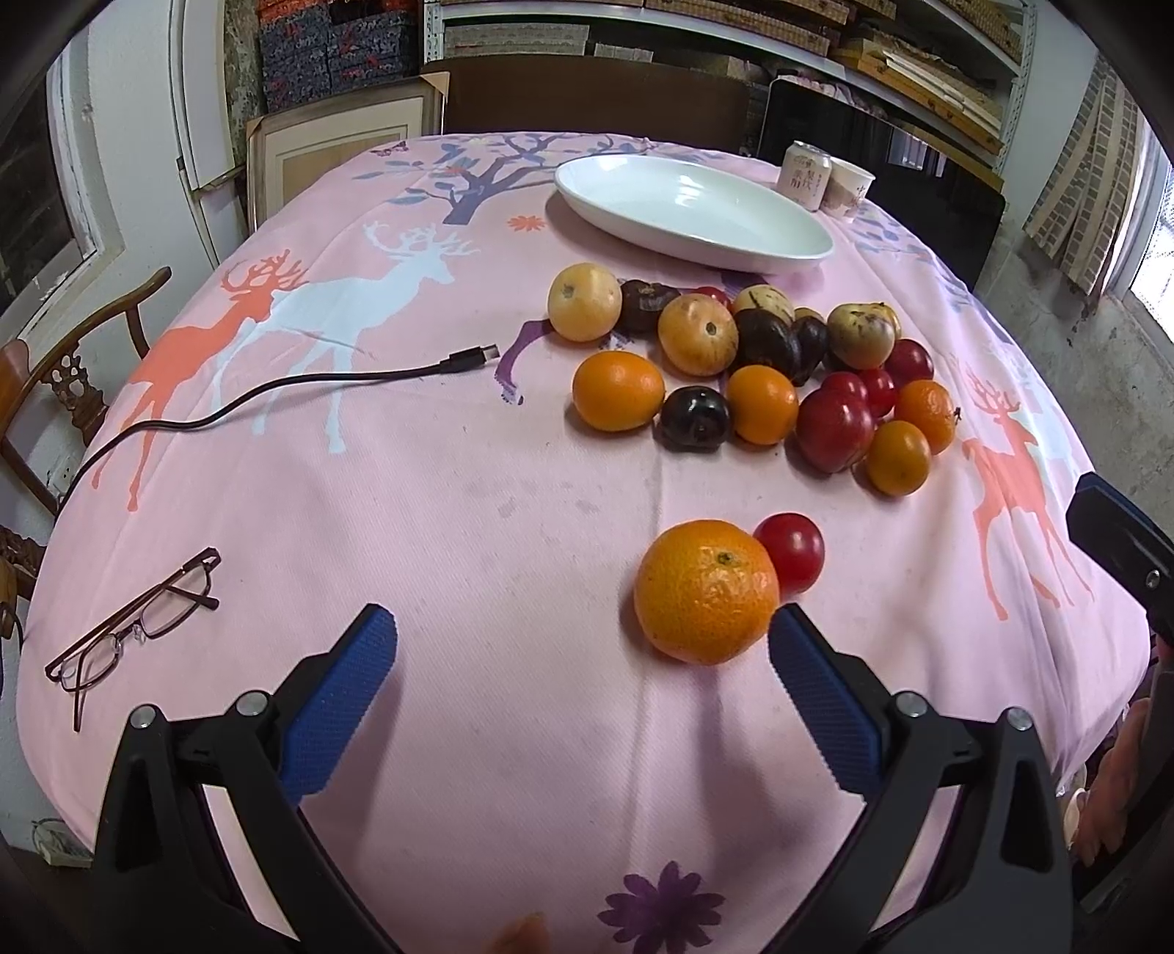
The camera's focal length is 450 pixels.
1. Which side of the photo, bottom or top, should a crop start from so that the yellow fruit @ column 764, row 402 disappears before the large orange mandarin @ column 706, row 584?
Top
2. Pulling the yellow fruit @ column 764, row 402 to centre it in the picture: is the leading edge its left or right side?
Left
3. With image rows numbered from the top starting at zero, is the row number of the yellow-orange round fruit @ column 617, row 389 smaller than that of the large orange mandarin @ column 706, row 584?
Yes
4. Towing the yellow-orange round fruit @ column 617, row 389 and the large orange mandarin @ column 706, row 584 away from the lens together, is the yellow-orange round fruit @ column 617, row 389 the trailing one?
No
